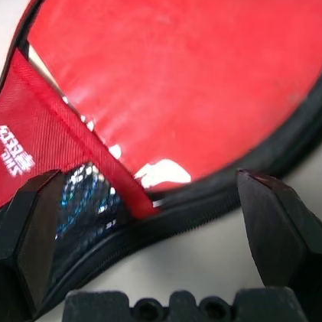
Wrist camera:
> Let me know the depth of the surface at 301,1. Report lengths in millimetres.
The surface at 301,1 has a depth from the camera of 152 mm.
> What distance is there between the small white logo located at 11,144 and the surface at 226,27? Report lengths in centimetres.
The distance of the small white logo located at 11,144 from the surface at 226,27 is about 12.9 cm.
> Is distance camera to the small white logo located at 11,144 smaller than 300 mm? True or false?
true
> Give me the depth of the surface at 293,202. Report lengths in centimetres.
The surface at 293,202 sits 9.6 cm from the camera.
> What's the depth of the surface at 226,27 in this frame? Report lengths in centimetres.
The surface at 226,27 appears at a camera distance of 15.7 cm.
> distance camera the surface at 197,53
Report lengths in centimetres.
From where the picture was taken, the surface at 197,53 is about 15.7 cm away.
